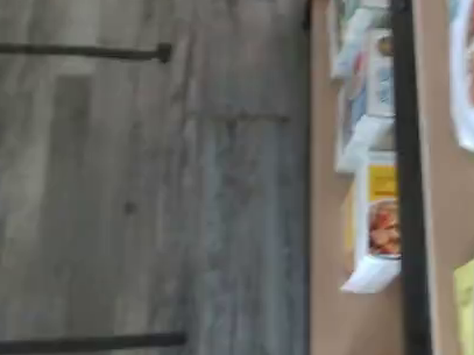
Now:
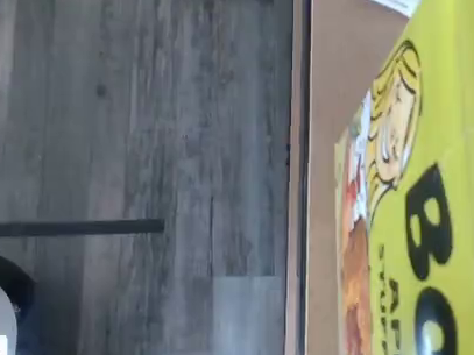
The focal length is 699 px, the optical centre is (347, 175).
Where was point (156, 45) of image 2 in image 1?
[182, 164]
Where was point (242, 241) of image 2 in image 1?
[264, 352]
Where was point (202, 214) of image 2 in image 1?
[224, 326]
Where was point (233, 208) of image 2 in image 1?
[254, 320]
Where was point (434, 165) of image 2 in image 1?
out of view
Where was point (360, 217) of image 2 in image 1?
out of view
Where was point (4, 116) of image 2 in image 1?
[34, 233]
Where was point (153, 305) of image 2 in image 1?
out of view
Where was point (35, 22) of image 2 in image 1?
[67, 144]
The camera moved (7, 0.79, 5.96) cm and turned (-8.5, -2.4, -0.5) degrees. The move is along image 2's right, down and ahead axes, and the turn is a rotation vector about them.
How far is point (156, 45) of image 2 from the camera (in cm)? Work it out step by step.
Match in image 1: (182, 164)
Lens distortion: small
With the camera's turn undone = (182, 164) rotated by (8.5, 2.4, 0.5) degrees = (211, 58)
Parallax in x = 211 - 156 = 55 px
Pixels from centre = 211 - 347 = -136 px
Depth = (focal length * move right - pixels from centre * move ahead) / parallax = (699 * 7 - (-136) * 5.96) / 55 = (4893 - (-810.56)) / 55 = 5703.56 / 55 = 103.7 cm
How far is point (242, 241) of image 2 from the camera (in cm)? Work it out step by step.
Match in image 1: (264, 352)
Lens distortion: small
With the camera's turn undone = (264, 352) rotated by (8.5, 2.4, 0.5) degrees = (294, 244)
Parallax in x = 294 - 242 = 52 px
Pixels from centre = 294 - 347 = -53 px
Depth = (focal length * move right - pixels from centre * move ahead) / parallax = (699 * 7 - (-53) * 5.96) / 52 = (4893 - (-315.88)) / 52 = 5208.88 / 52 = 100.2 cm
